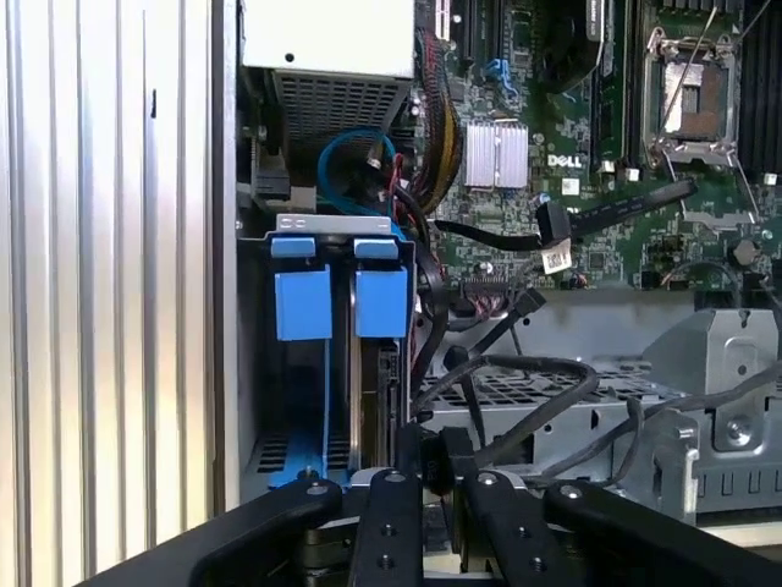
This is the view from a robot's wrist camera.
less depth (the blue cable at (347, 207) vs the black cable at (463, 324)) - the blue cable
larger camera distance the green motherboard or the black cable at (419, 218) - the green motherboard
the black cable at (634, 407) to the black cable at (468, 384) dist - 8.1 cm
